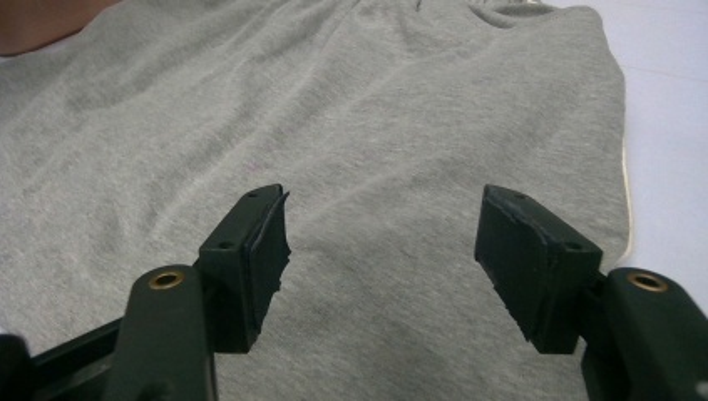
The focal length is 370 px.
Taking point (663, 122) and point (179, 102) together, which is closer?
point (663, 122)

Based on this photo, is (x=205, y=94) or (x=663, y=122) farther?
(x=205, y=94)

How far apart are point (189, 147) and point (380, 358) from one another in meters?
0.163

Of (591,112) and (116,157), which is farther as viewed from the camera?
(116,157)

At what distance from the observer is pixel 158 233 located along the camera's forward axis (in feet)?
0.569

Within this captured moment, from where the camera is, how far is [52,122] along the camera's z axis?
244mm

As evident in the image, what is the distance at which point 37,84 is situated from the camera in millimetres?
278

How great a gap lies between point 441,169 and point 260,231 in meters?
0.118

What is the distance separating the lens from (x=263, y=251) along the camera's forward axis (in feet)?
0.267

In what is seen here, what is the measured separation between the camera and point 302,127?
0.712 ft

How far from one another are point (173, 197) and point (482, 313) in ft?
0.517

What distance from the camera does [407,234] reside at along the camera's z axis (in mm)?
162

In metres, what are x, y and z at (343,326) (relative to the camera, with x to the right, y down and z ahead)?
(-0.004, 0.047, 0.137)

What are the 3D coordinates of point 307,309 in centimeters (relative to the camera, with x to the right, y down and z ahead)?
(-1.8, 4.3, 14.2)

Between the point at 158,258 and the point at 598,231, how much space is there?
19.1 centimetres

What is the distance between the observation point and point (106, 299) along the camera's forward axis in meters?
0.151

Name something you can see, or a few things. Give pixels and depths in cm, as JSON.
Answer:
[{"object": "grey cloth", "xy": [333, 109], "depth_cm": 22.9}]

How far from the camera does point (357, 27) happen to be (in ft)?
0.889
